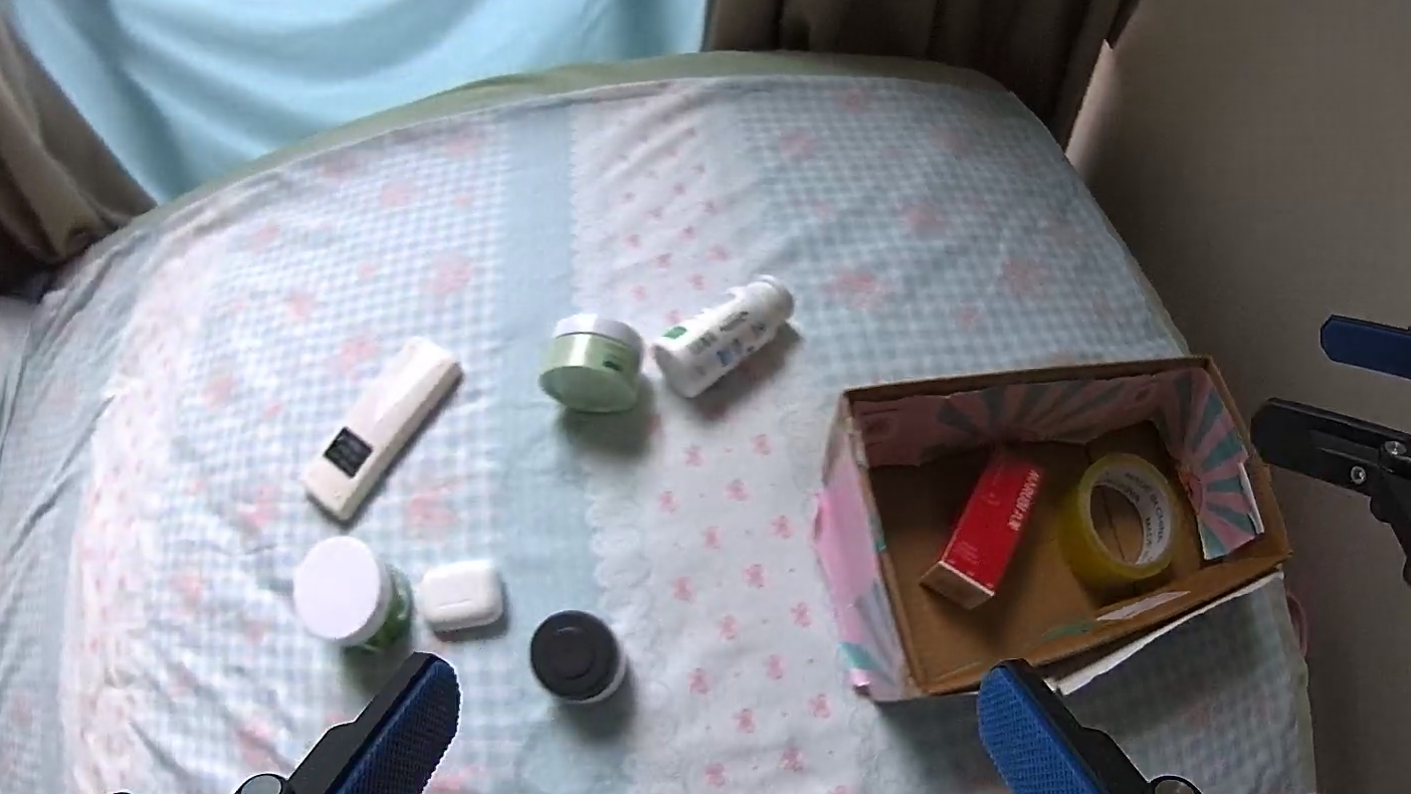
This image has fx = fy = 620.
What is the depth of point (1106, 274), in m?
0.520
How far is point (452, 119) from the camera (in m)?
0.574
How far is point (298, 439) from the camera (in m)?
0.428
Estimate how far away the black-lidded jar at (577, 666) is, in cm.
36.2
